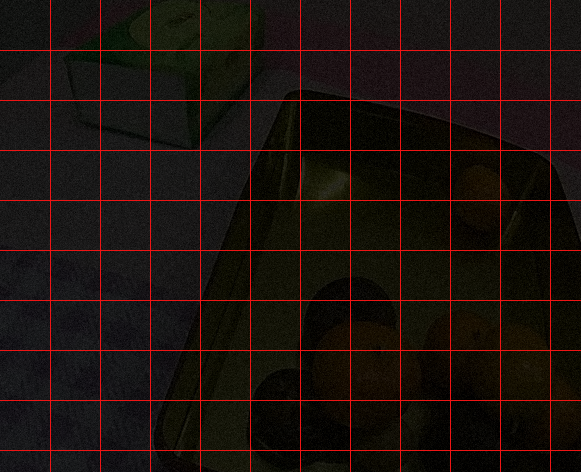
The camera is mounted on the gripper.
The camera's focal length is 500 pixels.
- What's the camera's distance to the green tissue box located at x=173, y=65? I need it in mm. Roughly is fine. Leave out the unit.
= 289
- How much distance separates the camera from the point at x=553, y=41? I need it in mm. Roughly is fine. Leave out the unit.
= 441
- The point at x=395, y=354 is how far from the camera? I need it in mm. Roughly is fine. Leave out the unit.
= 170
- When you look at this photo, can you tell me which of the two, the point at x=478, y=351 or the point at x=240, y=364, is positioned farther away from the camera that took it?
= point at x=240, y=364
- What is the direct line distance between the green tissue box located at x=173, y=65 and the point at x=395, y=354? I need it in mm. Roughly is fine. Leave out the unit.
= 215
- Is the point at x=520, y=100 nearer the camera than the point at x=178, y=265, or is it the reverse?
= point at x=178, y=265
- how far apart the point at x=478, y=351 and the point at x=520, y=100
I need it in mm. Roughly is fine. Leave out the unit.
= 353
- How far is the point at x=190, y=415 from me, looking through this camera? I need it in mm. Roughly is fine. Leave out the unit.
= 190
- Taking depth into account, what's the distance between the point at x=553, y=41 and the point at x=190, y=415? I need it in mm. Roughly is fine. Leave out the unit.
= 494
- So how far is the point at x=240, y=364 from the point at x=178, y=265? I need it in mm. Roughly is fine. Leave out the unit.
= 65
